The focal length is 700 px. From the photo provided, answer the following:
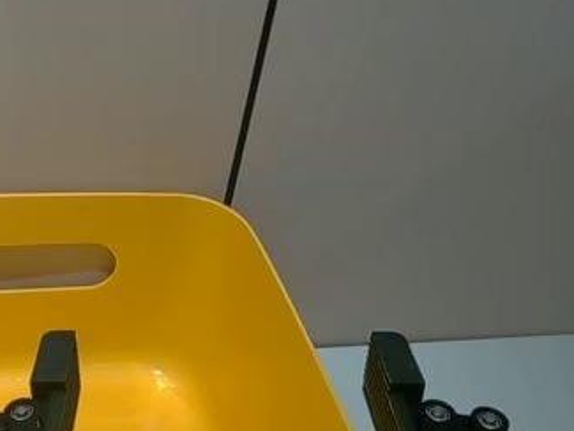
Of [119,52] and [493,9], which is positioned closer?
[119,52]

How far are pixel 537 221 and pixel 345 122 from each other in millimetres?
154

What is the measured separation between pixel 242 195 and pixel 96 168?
0.078 metres

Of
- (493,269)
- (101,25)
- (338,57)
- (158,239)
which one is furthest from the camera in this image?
(493,269)

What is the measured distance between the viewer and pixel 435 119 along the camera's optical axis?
363 millimetres

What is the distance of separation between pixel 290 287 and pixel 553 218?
16.1 cm

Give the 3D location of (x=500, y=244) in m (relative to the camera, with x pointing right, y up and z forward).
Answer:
(0.126, -0.018, 0.440)

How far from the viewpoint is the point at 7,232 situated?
322 millimetres

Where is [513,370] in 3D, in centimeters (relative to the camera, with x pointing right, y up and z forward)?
(14.6, -10.2, 48.0)

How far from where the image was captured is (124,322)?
0.381 m

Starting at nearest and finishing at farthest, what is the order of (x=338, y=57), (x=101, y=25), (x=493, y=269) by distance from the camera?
(x=101, y=25)
(x=338, y=57)
(x=493, y=269)

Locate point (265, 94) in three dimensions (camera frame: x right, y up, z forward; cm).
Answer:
(-1.1, 5.6, 32.5)

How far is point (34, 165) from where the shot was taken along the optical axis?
31.1 cm

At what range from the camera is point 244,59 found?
310 mm

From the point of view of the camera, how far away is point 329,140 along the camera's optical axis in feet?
1.158

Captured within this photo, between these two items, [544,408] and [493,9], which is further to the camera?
[544,408]

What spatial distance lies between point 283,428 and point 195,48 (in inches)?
6.71

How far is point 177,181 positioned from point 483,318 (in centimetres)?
24.4

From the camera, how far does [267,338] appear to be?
0.323m

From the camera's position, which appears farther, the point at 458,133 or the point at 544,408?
the point at 544,408

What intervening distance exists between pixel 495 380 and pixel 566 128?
0.560 feet

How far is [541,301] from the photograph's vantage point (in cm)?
48.8

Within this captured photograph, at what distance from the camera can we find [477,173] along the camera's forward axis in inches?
15.60
